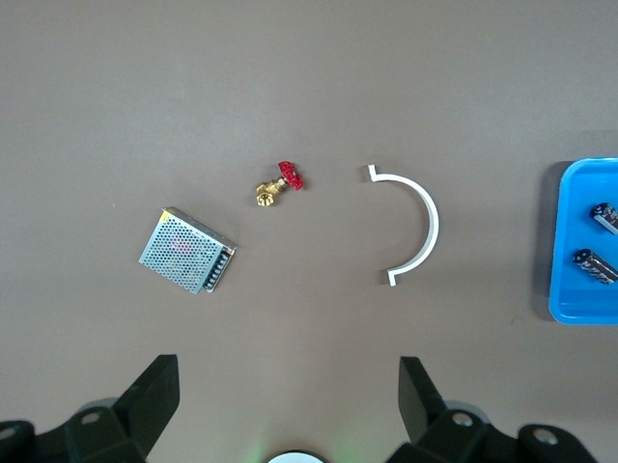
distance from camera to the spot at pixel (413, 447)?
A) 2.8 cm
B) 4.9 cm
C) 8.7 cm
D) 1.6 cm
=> C
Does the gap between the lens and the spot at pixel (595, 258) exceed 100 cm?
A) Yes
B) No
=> B
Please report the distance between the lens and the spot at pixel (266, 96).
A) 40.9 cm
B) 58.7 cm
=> B
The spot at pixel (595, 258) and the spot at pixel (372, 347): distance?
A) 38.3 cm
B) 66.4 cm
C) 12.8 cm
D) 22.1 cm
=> A
